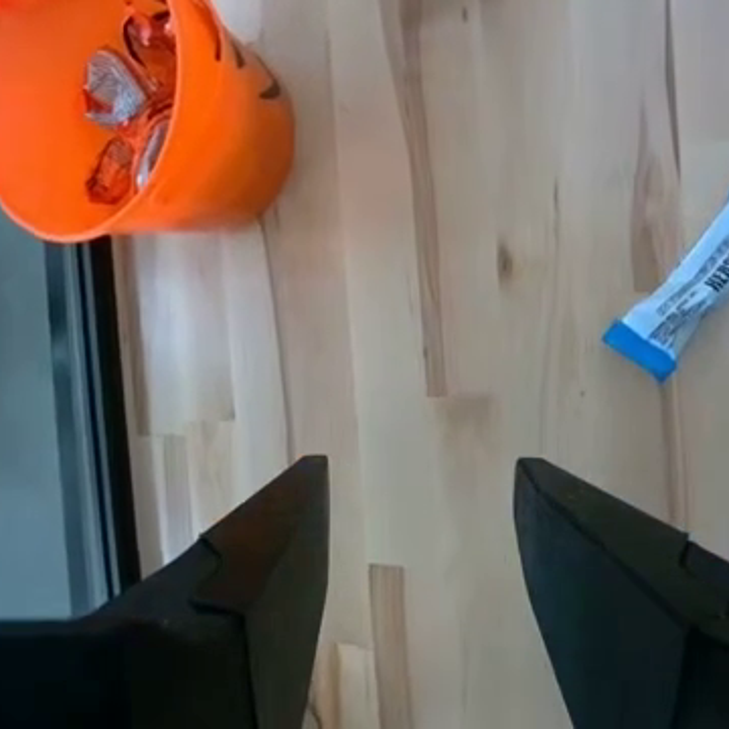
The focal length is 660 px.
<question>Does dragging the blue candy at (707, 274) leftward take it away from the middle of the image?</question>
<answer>No.</answer>
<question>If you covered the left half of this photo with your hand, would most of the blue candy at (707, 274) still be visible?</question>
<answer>Yes.</answer>
